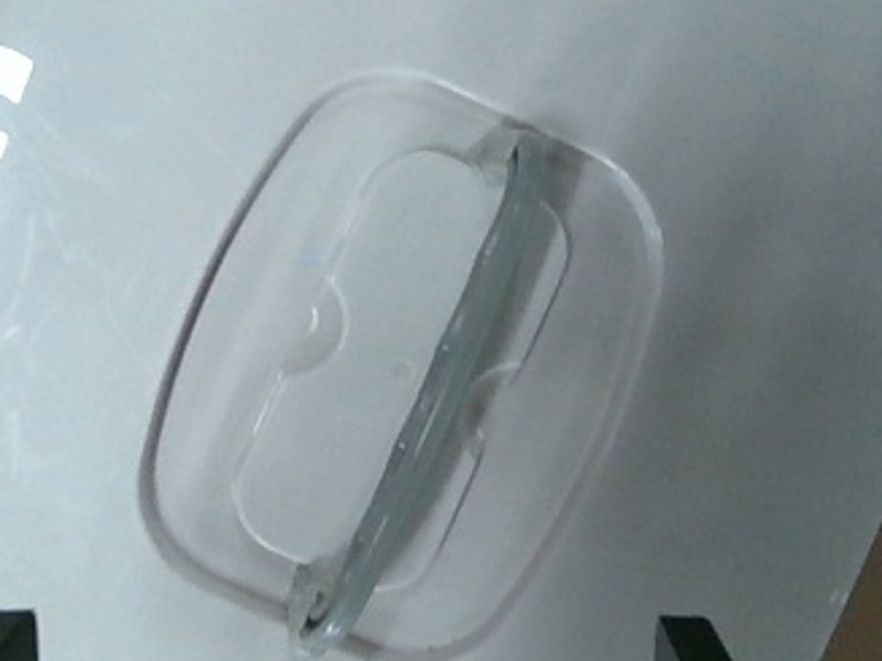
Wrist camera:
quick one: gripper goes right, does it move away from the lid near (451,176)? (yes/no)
No
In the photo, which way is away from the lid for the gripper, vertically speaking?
Down
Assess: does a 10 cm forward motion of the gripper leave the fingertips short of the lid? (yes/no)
No
